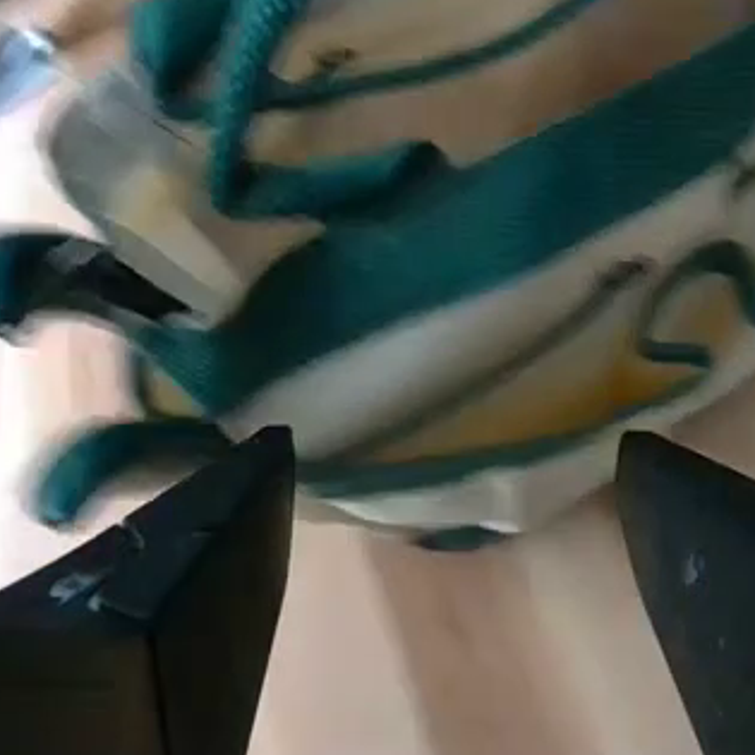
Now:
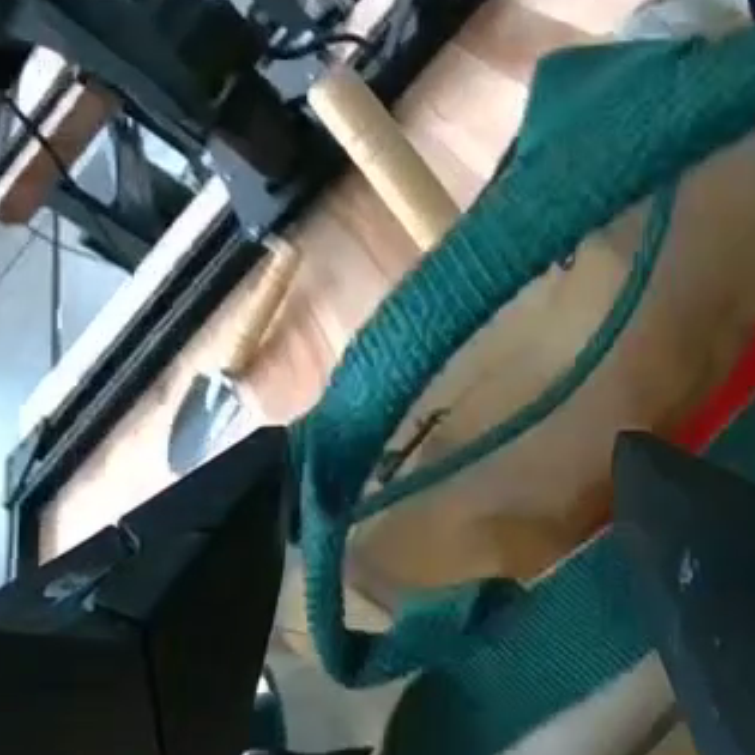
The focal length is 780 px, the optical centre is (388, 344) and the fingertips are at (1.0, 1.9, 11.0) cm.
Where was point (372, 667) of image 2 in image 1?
[260, 200]
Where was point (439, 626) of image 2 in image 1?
[358, 168]
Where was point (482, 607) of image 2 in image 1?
[408, 169]
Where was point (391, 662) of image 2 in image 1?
[288, 198]
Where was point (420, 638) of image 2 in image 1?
[332, 182]
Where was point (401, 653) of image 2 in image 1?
[304, 191]
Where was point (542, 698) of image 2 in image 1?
[439, 285]
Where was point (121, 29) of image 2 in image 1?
out of view
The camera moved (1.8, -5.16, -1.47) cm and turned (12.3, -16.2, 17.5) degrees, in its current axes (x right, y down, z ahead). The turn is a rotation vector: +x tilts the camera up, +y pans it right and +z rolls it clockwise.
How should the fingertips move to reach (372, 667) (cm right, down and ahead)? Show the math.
In image 1: (260, 200)
Lens distortion: small
Without the rotation = (260, 200) rotated by (-12.3, 16.2, -17.5) degrees = (469, 379)
Shift in y = 379 - 667 = -288 px
Pixels from centre = 379 - 344 = 35 px
Depth = (focal length * move down - pixels from centre * move ahead) / shift = (780 * (-5.16) - 35 * (-1.47)) / (-288) = (-4024.8 - (-51.45)) / (-288) = -3973.35 / (-288) = 13.8 cm
Right of the camera = (x - centre x) * depth / focal length = (372 - 388) * 13.8 / 780 = -0.3 cm
Down from the camera = (y - centre y) * depth / focal length = (667 - 344) * 13.8 / 780 = 5.7 cm
From the fingertips = (right, down, depth) - fingertips = (-0.3, 5.7, 13.8) - (1.0, 1.9, 11.0) = (-1.3, 3.8, 2.8) cm
Would closing now pinch that exact spot? no
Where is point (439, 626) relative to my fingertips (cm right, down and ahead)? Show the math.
In image 1: (358, 168)
Lens distortion: small
Without the rotation = (358, 168) rotated by (-12.3, 16.2, -17.5) degrees = (551, 318)
Shift in y = 318 - 626 = -308 px
Pixels from centre = 318 - 344 = -26 px
Depth = (focal length * move down - pixels from centre * move ahead) / shift = (780 * (-5.16) - (-26) * (-1.47)) / (-308) = (-4024.8 - 38.22) / (-308) = -4063.02 / (-308) = 13.2 cm
Right of the camera = (x - centre x) * depth / focal length = (439 - 388) * 13.2 / 780 = 0.9 cm
Down from the camera = (y - centre y) * depth / focal length = (626 - 344) * 13.2 / 780 = 4.8 cm
From the fingertips = (right, down, depth) - fingertips = (0.9, 4.8, 13.2) - (1.0, 1.9, 11.0) = (-0.1, 2.9, 2.2) cm
Would closing now pinch that exact spot? no
